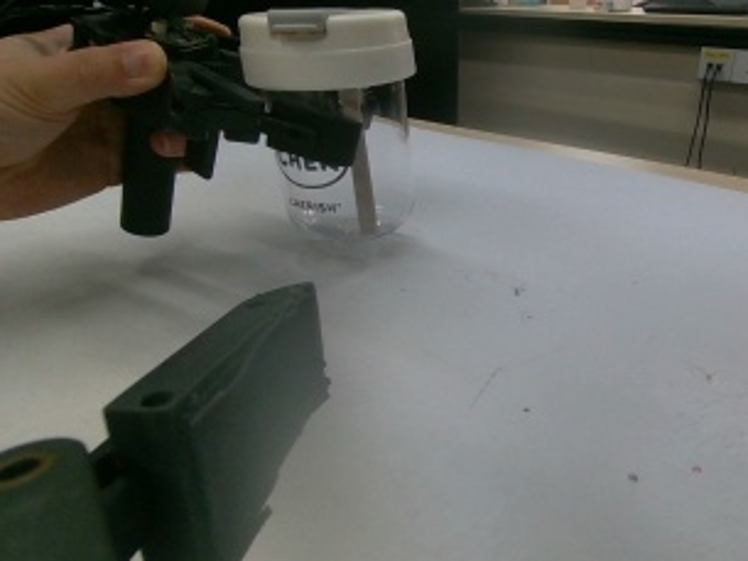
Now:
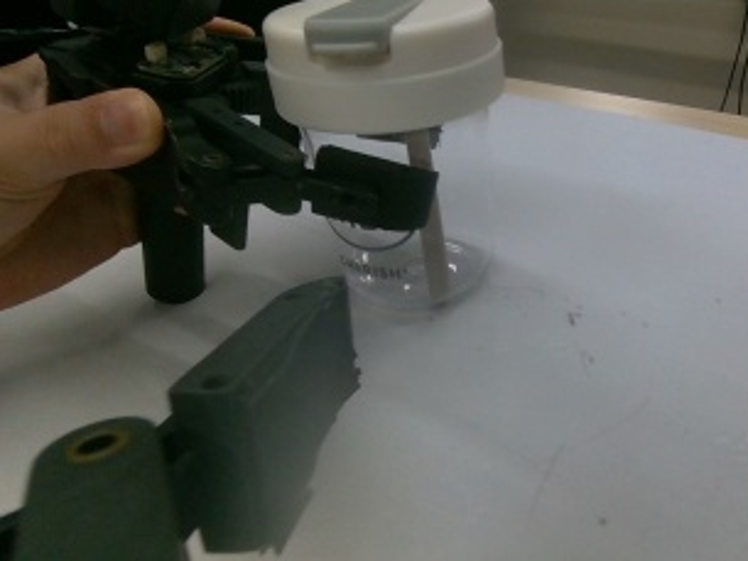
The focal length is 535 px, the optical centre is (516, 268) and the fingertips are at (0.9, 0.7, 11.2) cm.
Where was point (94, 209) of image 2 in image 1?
[91, 148]
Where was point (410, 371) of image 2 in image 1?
[353, 300]
